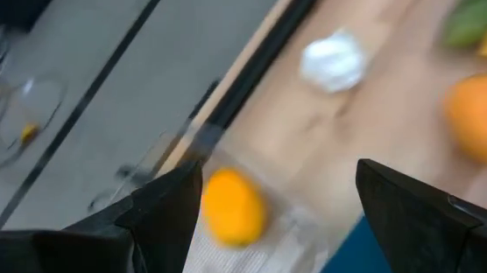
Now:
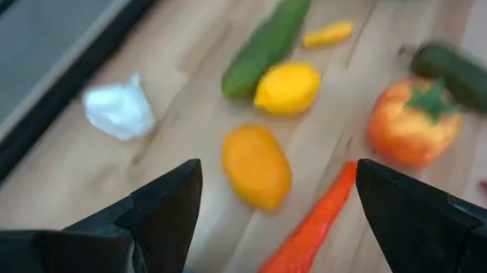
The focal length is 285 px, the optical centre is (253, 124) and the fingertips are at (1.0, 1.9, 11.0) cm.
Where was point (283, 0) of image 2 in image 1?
out of view
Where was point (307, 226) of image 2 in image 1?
out of view
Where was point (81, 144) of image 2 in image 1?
[289, 97]
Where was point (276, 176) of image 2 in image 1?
out of view
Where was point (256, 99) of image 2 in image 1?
[486, 48]
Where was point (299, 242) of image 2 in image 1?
out of view
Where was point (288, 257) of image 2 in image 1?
out of view
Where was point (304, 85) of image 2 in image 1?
out of view
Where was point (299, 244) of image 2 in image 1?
out of view
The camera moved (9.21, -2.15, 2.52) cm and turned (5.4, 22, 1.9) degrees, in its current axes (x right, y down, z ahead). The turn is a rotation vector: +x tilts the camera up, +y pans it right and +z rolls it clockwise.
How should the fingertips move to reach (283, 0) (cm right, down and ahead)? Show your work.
In image 1: out of view, so can't triangulate
Estimated depth ~ 32.2 cm
Right of the camera ~ 3.4 cm
Down from the camera ~ -14.2 cm
From the fingertips = (right, down, depth) - fingertips = (3.4, -14.2, 32.2) - (1.0, 1.9, 11.0) = (2.4, -16.1, 21.2) cm
Is that point where the fingertips would close? no
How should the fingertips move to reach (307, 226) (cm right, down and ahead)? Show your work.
In image 1: out of view, so can't triangulate
Estimated depth ~ 24.8 cm
Right of the camera = (x - centre x) * depth / focal length = (307 - 253) * 24.8 / 285 = 4.7 cm
Down from the camera = (y - centre y) * depth / focal length = (226 - 124) * 24.8 / 285 = 8.9 cm
From the fingertips = (right, down, depth) - fingertips = (4.7, 8.9, 24.8) - (1.0, 1.9, 11.0) = (3.7, 7.0, 13.8) cm
Is that point where the fingertips would close? no
